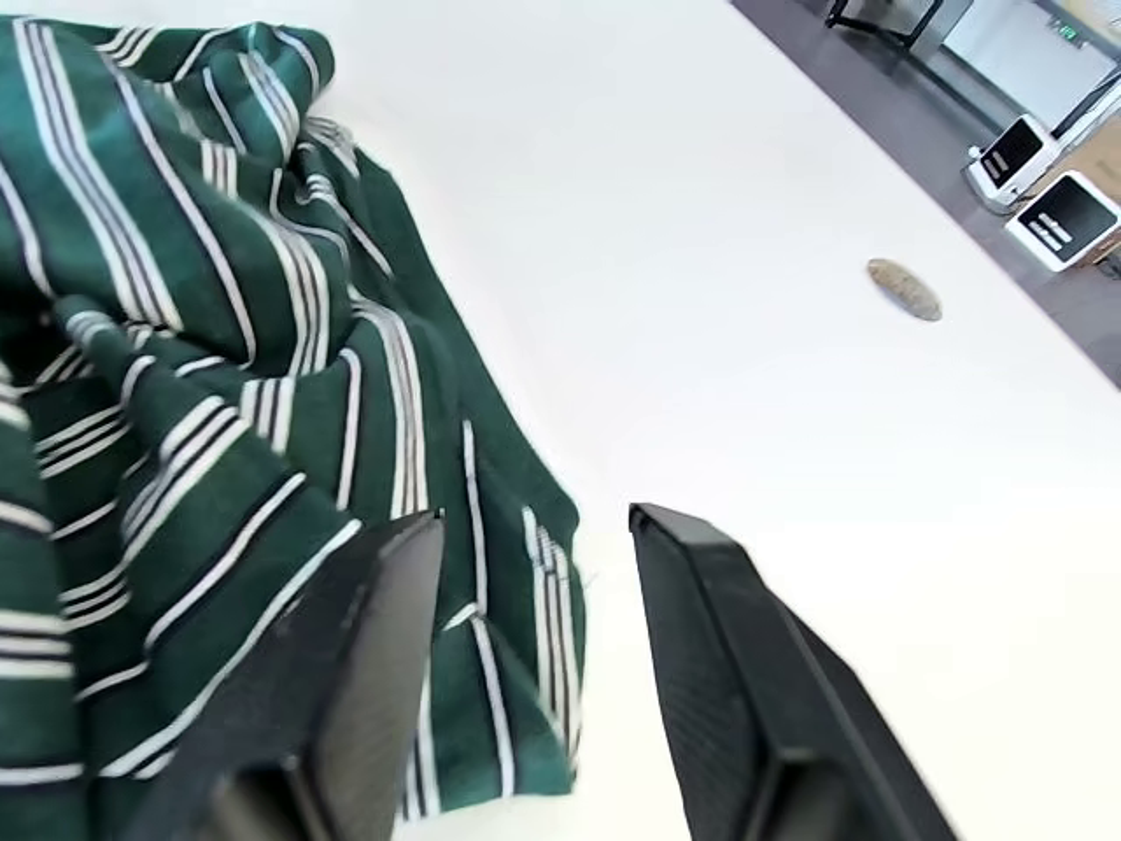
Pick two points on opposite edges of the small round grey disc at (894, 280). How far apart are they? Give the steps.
Actual span ≈ 5.5 cm
Edge pixels: (870, 260), (940, 319)
Span in the image = √((940 - 870)² + (319 - 260)²) = 92 px
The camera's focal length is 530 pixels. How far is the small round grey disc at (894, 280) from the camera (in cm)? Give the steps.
Depth = focal length × actual span / span in the image = 530 × 5.5 / 92 = 31.7 cm
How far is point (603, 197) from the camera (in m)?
0.283
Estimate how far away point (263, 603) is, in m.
0.123
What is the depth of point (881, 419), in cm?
26.3
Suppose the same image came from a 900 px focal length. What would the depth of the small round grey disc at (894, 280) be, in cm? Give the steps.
Depth = focal length × actual span / span in the image = 900 × 5.5 / 92 = 53.8 cm
